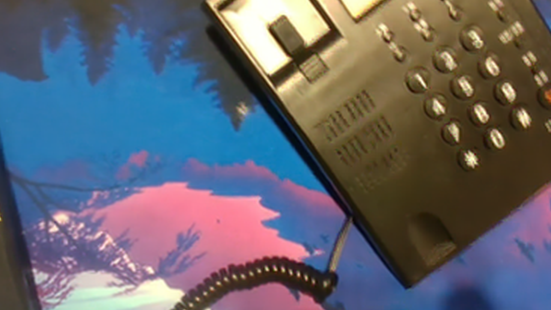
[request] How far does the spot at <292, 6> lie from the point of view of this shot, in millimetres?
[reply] It's roughly 373 millimetres from the lens.
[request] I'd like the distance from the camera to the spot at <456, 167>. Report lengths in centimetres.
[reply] Its depth is about 38.6 centimetres.
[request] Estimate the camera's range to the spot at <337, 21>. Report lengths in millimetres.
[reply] Somewhere near 369 millimetres.
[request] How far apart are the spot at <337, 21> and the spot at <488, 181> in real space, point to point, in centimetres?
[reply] Looks like 12.4 centimetres.
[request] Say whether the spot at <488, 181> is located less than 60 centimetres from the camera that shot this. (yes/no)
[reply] yes
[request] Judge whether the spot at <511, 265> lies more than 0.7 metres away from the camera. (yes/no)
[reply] no
